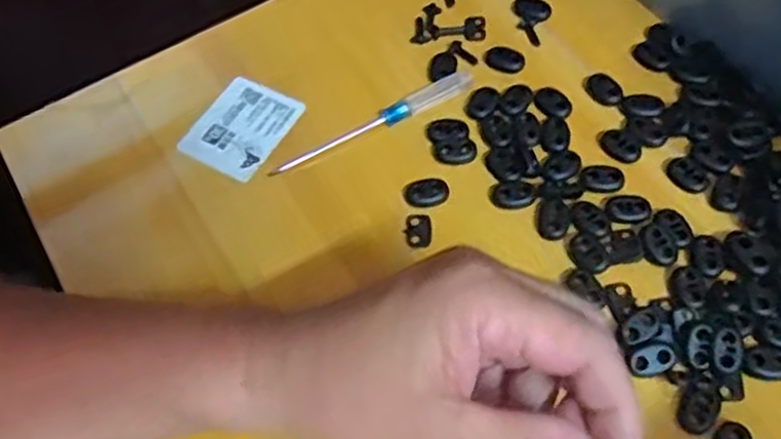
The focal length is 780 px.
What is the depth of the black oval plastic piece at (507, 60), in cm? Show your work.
Edge pixels: (485, 53), (524, 66)
Real span parallel to the image plane ~ 2.3 cm
Span in the image = sqrt((524 - 485)**2 + (66 - 53)**2) = 41 px
Depth = focal length * real span / span in the image = 780 * 2.3 / 41 = 43.8 cm
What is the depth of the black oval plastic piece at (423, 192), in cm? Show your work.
Edge pixels: (403, 197), (449, 188)
Real span parallel to the image plane ~ 2.3 cm
Span in the image = sqrt((449 - 403)**2 + (197 - 188)**2) = 47 px
Depth = focal length * real span / span in the image = 780 * 2.3 / 47 = 38.2 cm
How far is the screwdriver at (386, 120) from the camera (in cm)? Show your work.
Edge pixels: (270, 175), (471, 75)
Real span parallel to the image plane ~ 12.0 cm
Span in the image = sqrt((471 - 270)**2 + (175 - 75)**2) = 225 px
Depth = focal length * real span / span in the image = 780 * 12.0 / 225 = 41.6 cm
